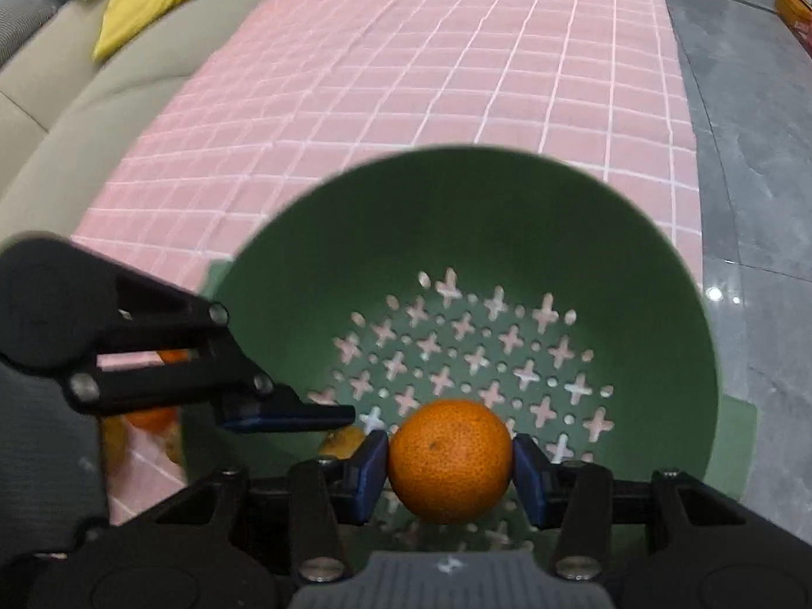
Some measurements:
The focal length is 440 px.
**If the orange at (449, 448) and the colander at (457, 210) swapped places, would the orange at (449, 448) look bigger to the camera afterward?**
no

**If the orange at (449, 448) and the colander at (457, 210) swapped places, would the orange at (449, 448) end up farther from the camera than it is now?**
yes

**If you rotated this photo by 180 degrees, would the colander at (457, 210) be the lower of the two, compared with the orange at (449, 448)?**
yes

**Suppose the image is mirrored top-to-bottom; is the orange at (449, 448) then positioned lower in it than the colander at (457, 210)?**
no

